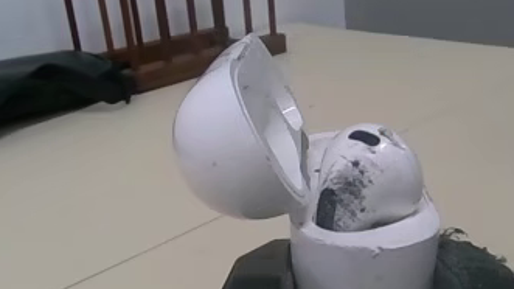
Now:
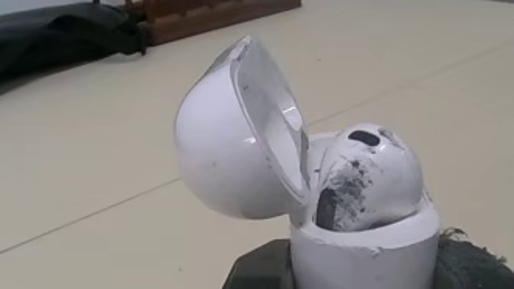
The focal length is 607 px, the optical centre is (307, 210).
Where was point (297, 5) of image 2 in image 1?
[282, 50]
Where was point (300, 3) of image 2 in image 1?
[285, 49]
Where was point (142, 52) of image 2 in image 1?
[126, 100]
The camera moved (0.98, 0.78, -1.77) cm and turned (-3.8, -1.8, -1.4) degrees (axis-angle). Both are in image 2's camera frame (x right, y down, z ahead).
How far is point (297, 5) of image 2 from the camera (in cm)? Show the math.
Match in image 1: (282, 50)
Lens distortion: small
With the camera's turn undone = (282, 50) rotated by (3.8, 1.8, 1.4) degrees = (305, 6)
Shift in x = 305 - 297 = 8 px, too small to triangulate
Depth by eye ~ 69.2 cm
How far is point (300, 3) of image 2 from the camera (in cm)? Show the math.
Match in image 1: (285, 49)
Lens distortion: small
With the camera's turn undone = (285, 49) rotated by (3.8, 1.8, 1.4) degrees = (308, 5)
Shift in x = 308 - 300 = 8 px, too small to triangulate
Depth by eye ~ 69.5 cm
